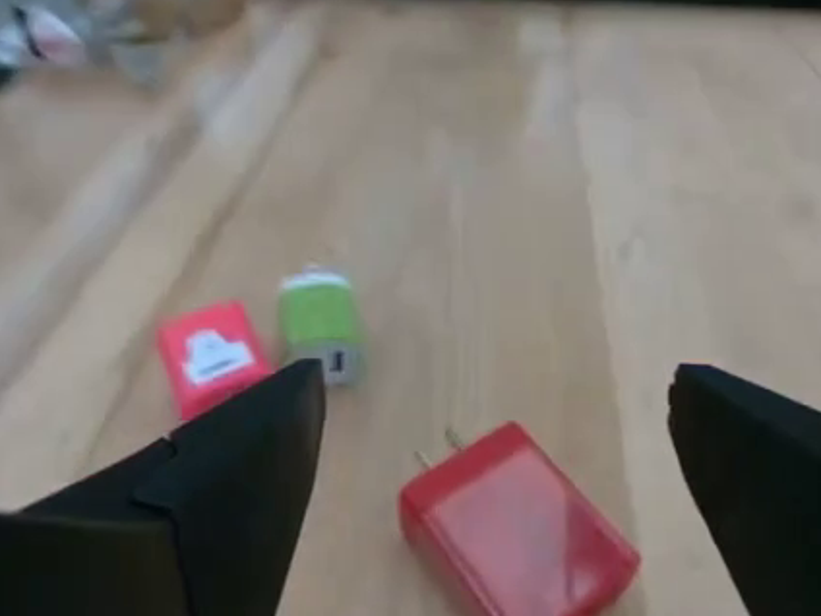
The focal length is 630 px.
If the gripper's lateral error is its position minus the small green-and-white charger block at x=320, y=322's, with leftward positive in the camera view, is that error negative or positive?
negative
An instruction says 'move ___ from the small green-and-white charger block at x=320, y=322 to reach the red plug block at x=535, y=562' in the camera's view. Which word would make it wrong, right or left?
left
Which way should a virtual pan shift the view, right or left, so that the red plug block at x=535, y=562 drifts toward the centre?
right
